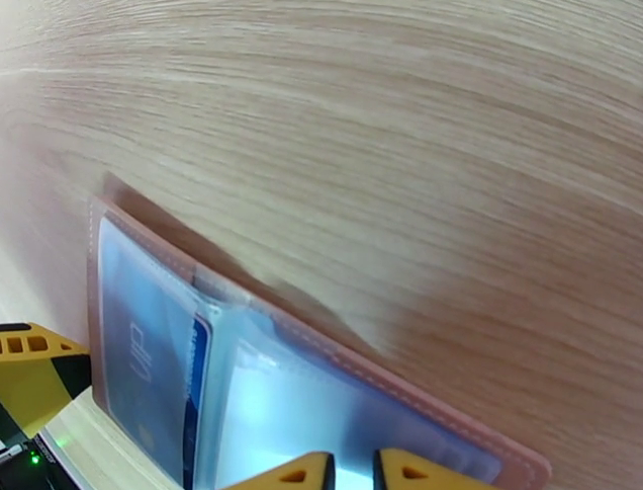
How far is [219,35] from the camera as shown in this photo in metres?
0.099

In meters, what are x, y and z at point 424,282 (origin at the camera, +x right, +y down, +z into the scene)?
(0.020, 0.008, 0.083)

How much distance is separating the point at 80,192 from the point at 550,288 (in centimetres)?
16.4

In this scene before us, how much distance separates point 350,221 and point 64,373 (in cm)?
15.4

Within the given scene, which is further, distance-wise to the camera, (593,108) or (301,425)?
(301,425)

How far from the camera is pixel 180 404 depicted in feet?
0.404

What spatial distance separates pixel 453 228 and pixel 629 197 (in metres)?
0.035

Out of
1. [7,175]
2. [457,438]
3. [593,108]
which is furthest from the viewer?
[7,175]

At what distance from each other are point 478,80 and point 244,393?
9.5 centimetres

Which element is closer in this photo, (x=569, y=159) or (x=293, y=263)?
(x=569, y=159)

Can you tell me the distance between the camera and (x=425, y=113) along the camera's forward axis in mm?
77

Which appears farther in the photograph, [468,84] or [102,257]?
[102,257]

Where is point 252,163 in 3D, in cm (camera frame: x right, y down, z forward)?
(-1.7, -1.9, 10.0)

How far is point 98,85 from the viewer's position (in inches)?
5.24

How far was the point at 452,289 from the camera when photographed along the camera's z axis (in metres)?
0.080

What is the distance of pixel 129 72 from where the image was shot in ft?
0.399

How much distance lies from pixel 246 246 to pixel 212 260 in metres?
0.014

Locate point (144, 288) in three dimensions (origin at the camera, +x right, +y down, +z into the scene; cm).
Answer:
(-5.6, 1.3, 12.4)

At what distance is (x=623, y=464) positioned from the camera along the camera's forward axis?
0.064 metres

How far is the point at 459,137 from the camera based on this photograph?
74 millimetres

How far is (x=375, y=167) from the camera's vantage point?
0.084 m

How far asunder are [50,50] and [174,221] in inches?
5.29

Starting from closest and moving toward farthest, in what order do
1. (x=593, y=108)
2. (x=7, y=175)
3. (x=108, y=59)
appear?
(x=593, y=108), (x=108, y=59), (x=7, y=175)
